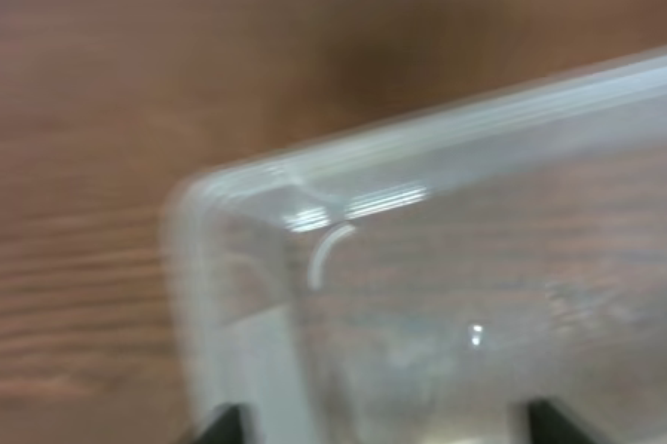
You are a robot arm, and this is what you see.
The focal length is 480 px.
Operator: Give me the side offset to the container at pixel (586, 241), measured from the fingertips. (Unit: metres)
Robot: 0.098 metres to the right.
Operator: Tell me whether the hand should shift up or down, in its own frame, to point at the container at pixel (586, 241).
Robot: Down.
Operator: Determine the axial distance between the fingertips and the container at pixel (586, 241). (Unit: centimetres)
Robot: About 16.5 centimetres.
